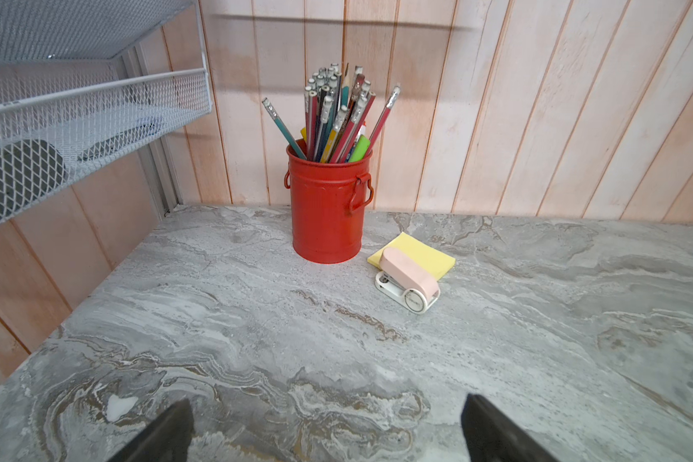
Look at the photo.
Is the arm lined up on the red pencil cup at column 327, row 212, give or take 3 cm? Yes
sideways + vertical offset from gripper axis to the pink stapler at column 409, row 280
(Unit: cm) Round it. 8 cm right, 6 cm down
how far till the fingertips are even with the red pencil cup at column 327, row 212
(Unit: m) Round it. 0.22 m
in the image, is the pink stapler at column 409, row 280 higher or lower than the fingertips Higher
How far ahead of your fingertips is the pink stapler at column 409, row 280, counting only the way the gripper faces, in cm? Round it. 17 cm
